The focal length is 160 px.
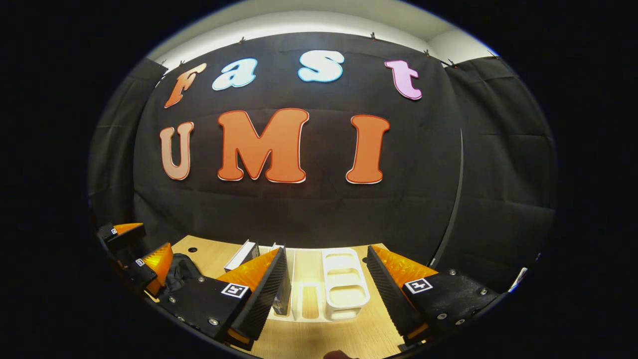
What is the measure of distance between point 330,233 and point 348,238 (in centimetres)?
9.7

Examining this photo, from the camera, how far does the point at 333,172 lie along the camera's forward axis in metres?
0.57

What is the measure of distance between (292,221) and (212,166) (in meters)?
0.41

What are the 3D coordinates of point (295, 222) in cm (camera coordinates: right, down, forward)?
(-9.8, 17.4, 62.2)

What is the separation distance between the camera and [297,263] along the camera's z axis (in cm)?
43.2

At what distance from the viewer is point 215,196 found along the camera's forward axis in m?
0.57

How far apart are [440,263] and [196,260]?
127.5 centimetres

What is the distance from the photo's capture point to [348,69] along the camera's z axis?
47.4 centimetres

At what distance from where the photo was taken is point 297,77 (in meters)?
0.47

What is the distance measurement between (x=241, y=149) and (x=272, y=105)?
0.21 meters

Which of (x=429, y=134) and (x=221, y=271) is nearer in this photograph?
(x=221, y=271)

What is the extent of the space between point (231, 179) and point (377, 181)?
0.56 metres

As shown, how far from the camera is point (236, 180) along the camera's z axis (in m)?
0.55

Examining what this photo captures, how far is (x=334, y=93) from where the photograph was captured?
1.622 feet

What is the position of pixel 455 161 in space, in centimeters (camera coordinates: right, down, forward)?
(70.8, -13.8, 60.8)

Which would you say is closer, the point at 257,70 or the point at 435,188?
the point at 257,70

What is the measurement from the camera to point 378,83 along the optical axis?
497mm

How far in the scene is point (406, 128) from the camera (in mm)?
554

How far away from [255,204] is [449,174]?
0.93 metres

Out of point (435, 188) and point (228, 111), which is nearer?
point (228, 111)

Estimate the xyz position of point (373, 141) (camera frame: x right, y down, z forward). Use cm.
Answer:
(19.7, -17.9, 54.8)
